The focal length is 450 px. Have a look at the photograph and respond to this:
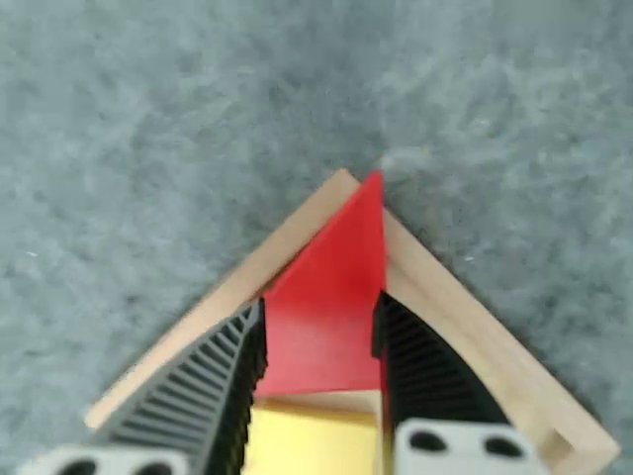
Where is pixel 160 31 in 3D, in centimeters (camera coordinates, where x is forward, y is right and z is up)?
(12.8, -4.1, 5.7)

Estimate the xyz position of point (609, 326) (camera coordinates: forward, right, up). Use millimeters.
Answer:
(129, 87, -27)

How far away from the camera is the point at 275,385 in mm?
133

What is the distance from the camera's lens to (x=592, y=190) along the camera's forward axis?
122 millimetres

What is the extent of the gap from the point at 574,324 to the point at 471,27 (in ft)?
0.29

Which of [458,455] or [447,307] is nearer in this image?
[458,455]

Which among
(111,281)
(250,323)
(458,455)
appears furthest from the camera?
(111,281)

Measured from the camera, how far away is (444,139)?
4.87 inches

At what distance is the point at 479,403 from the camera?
0.08 meters

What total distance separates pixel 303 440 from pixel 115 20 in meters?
0.14

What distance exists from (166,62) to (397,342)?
9.9 centimetres

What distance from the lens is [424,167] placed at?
0.412 feet

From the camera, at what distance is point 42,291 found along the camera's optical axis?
151mm

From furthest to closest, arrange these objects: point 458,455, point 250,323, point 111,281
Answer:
point 111,281
point 250,323
point 458,455

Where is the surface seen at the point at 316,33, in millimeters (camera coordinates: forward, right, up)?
(123, 3, 54)

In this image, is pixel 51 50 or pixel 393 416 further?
pixel 51 50

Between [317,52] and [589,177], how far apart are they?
81mm

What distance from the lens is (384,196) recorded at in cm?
13.0

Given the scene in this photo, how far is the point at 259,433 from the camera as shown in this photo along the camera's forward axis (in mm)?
139

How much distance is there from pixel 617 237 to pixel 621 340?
0.100 ft

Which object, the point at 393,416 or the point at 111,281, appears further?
the point at 111,281

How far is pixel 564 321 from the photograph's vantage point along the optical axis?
129mm

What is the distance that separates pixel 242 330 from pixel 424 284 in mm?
51
